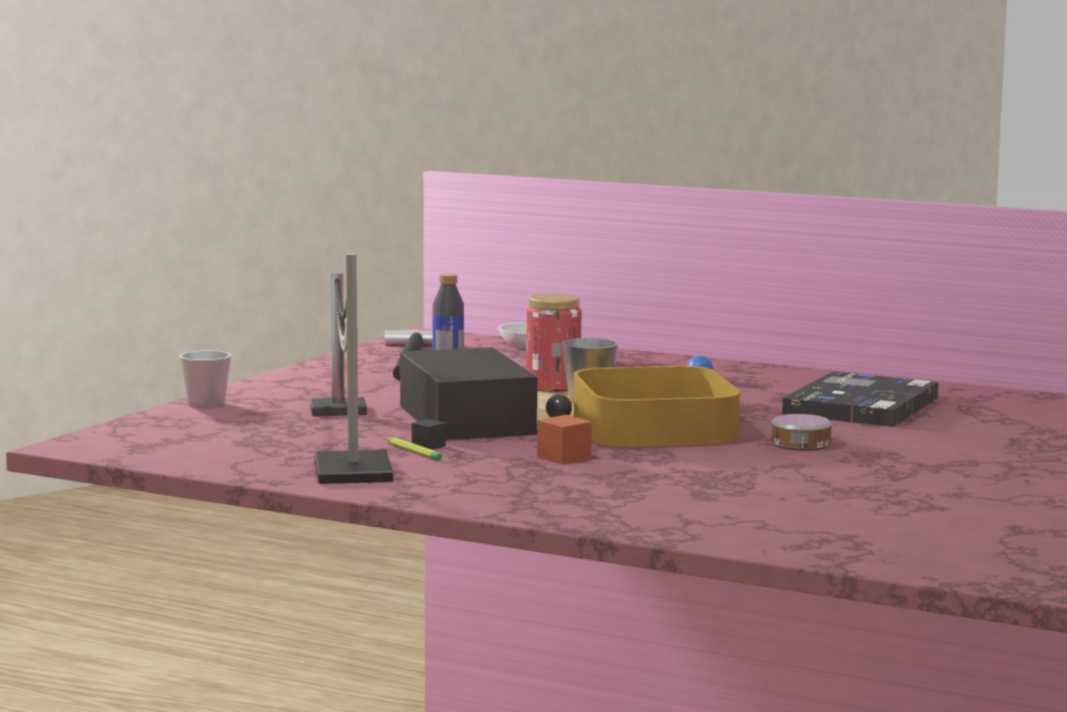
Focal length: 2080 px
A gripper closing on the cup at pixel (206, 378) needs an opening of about 0.07 metres.
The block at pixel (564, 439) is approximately 0.07 metres in width.
